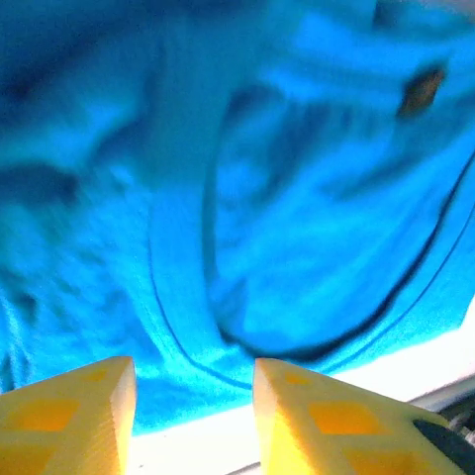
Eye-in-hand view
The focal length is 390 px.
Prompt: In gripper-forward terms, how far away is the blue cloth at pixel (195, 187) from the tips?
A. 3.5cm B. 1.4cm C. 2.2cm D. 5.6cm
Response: A. 3.5cm

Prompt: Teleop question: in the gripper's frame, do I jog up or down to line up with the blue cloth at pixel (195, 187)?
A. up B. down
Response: A. up

